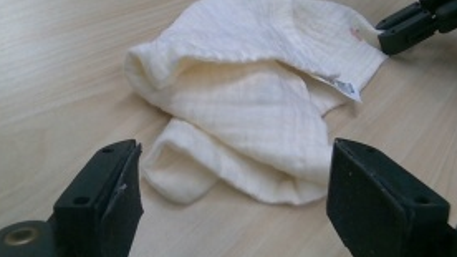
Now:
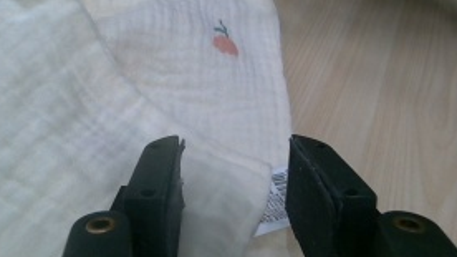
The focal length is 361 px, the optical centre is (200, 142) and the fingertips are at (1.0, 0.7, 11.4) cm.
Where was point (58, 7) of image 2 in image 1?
out of view
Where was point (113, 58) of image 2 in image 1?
[293, 10]
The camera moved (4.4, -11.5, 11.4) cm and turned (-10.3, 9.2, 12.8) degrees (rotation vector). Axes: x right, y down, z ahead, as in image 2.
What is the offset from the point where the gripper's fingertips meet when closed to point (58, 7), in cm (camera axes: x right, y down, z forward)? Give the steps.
In image 1: out of view, so can't triangulate
Depth by eye ≈ 15.7 cm
Right of the camera = (x − centre x) × depth ÷ focal length = (58 − 200) × 15.7 ÷ 361 = -6.2 cm
Down from the camera = (y − centre y) × depth ÷ focal length = (7 − 142) × 15.7 ÷ 361 = -5.9 cm
Offset = (right, down, depth) − fingertips = (-6.2, -5.9, 15.7) − (1.0, 0.7, 11.4) = (-7.2, -6.6, 4.3) cm
Between the fingers? no
